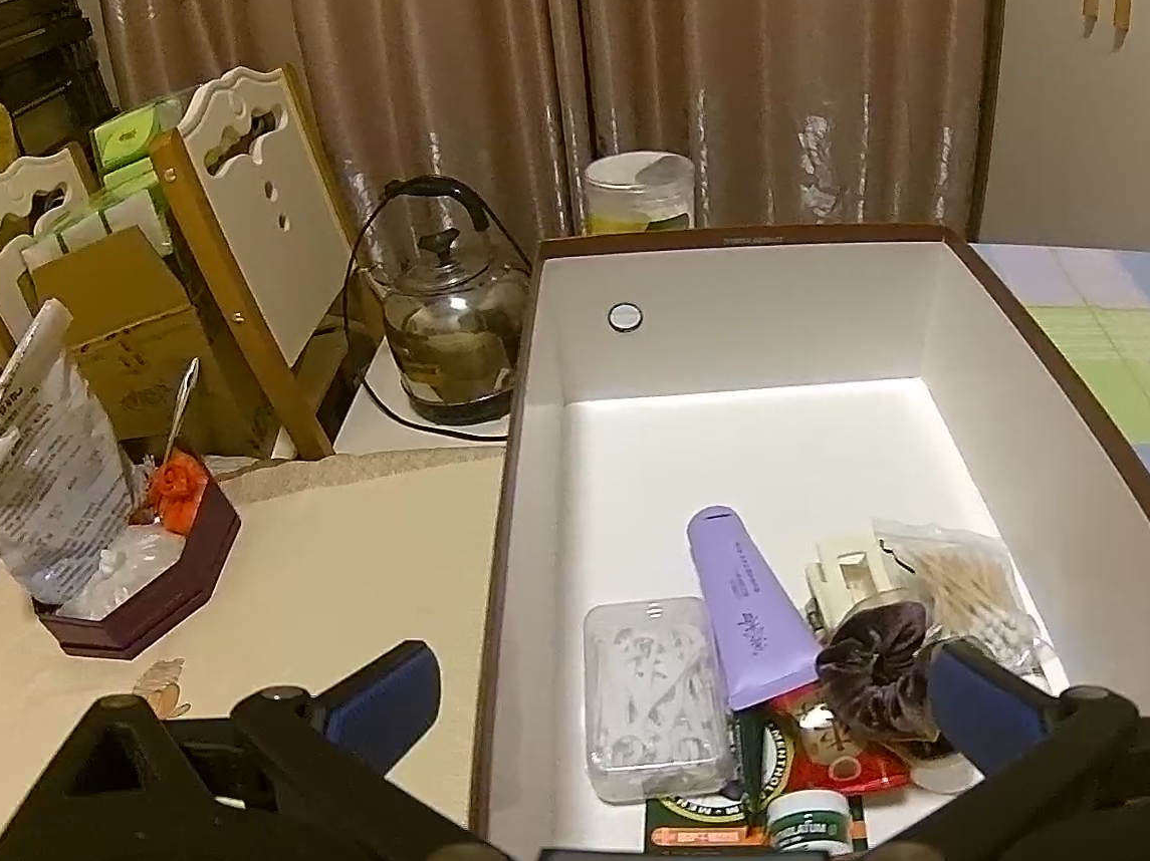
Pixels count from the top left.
- Is the purple tube too wide to fit between gripper fingers opened all the way to 0.019 m?
- yes
- To bring the purple tube to the kettle, should the robot move it toward the left or the right side of the image?
- left
- Which vertical direction in the frame gets the kettle over to the purple tube?
- down
